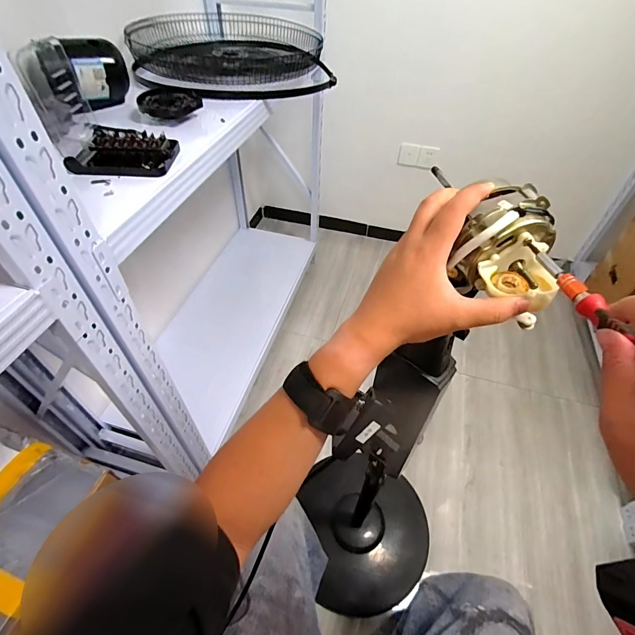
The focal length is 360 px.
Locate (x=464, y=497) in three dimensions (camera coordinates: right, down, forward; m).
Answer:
(0.457, 0.559, 1.124)

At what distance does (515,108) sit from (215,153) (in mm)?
1437

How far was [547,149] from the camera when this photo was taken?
1.586 m

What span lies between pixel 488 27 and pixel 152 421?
1.776 metres

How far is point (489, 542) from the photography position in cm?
103.5

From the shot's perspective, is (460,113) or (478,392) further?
(460,113)

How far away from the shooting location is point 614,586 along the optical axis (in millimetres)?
214

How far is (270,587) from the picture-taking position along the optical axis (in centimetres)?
54.4

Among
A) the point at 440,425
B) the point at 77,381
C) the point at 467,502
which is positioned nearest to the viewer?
the point at 77,381

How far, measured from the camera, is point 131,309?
1.906ft

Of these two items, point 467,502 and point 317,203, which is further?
point 317,203

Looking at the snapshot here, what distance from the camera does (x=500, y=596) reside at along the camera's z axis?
1.877 feet

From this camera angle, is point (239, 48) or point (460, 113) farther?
point (460, 113)

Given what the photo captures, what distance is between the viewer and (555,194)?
5.390 ft

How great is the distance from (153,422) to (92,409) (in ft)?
1.617

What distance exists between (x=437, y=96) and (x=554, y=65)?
1.422ft

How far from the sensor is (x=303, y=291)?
1.922m

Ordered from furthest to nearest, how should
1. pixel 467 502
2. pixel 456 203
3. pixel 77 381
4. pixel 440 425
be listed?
pixel 440 425, pixel 467 502, pixel 77 381, pixel 456 203

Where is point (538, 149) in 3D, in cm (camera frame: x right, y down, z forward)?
(97.2, -74.2, 159.9)

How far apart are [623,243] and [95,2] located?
1.827 m

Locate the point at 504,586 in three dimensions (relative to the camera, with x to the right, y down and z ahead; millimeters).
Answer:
(304, 437, 591)

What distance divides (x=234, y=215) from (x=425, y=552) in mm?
1542

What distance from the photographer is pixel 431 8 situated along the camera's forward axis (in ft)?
4.338
